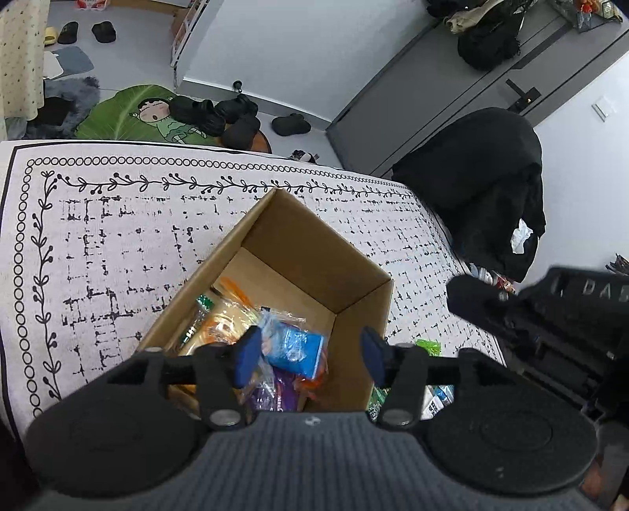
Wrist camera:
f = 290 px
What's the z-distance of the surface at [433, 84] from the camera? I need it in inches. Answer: 43.9
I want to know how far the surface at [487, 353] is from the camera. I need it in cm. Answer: 53.9
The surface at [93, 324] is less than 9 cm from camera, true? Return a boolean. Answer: false
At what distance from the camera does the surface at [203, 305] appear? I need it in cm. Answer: 22.9
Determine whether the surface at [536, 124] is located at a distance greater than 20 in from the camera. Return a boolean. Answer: true
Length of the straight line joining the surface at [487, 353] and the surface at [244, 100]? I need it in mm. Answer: 1322
